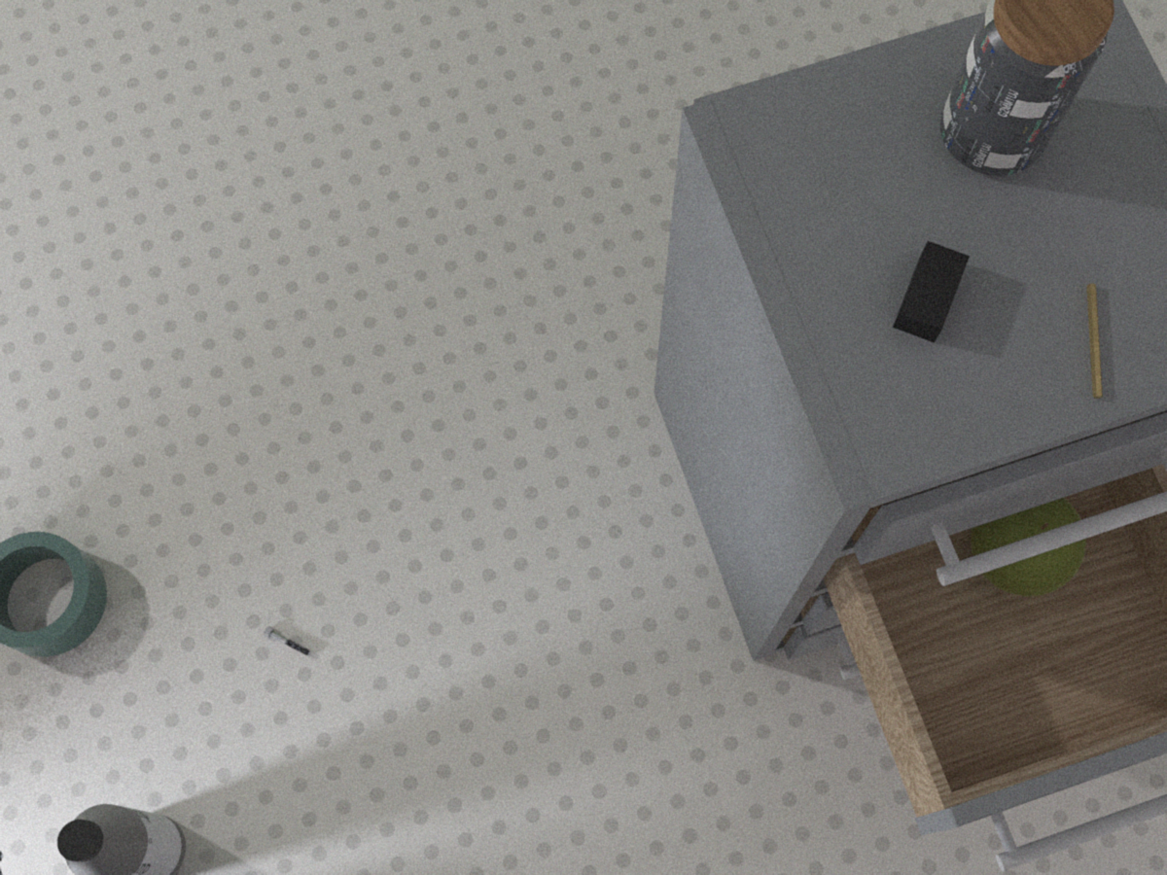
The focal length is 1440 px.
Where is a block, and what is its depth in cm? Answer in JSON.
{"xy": [931, 292], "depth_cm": 80.7}
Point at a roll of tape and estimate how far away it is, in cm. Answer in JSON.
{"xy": [79, 607], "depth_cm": 124.3}
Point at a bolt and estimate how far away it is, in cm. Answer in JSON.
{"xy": [285, 641], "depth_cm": 127.3}
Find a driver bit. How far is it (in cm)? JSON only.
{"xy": [1094, 341], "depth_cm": 81.3}
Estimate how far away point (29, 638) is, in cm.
123.5
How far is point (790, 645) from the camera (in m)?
1.22
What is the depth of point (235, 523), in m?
1.31
